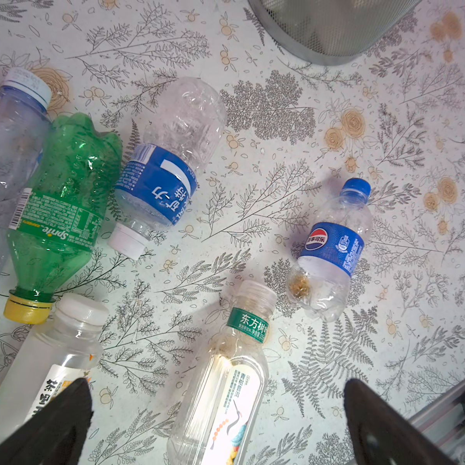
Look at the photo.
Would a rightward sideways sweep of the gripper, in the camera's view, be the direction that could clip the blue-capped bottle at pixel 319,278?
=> Yes
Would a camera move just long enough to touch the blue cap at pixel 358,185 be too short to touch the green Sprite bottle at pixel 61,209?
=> No
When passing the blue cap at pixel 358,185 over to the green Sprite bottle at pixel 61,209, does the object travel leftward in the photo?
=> Yes
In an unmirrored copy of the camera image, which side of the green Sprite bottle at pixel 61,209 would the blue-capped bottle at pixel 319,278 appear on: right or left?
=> Right
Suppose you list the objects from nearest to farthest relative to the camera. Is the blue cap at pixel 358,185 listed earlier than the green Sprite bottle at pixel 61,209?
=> No
